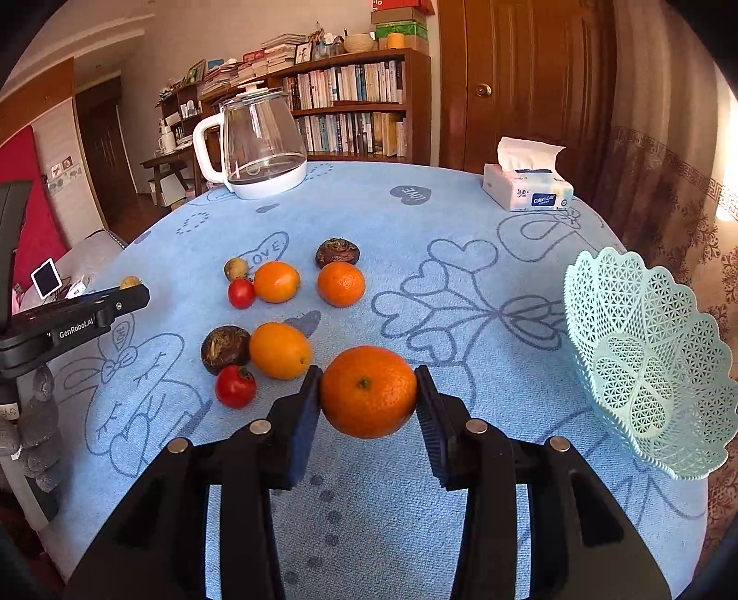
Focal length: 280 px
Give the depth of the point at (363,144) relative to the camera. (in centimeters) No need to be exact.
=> 124 cm
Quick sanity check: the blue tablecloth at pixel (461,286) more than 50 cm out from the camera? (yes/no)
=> no
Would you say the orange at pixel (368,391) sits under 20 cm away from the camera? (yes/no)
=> yes
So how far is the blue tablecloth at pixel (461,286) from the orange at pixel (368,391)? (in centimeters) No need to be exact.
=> 17 cm
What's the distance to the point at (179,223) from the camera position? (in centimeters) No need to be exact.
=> 39 cm
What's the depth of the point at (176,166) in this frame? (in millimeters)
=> 2348 mm
